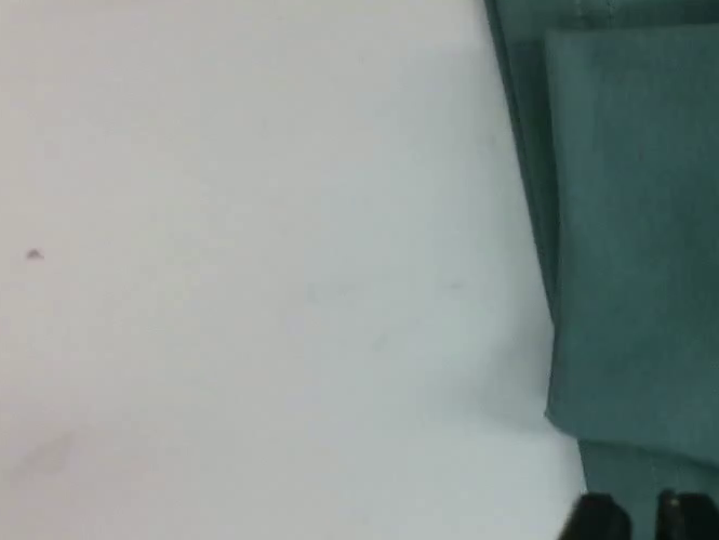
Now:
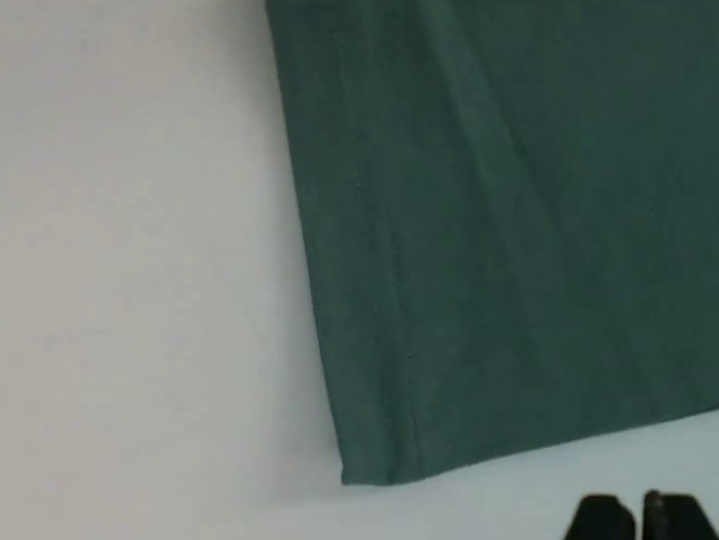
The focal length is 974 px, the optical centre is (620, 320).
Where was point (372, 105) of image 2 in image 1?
out of view
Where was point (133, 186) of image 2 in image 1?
out of view
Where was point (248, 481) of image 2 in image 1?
out of view
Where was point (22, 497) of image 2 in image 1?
out of view
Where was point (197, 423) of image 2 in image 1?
out of view
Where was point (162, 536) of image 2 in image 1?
out of view
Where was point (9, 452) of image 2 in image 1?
out of view
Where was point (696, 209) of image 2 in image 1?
out of view
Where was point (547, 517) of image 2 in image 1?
out of view
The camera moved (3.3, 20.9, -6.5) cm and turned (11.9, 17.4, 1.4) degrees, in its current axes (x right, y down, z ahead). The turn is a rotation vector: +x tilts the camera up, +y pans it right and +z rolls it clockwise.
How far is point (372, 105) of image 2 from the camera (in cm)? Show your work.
In image 1: out of view, so can't triangulate
Depth ≈ 25.2 cm
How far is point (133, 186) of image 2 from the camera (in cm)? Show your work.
In image 1: out of view, so can't triangulate
Depth ≈ 24.4 cm
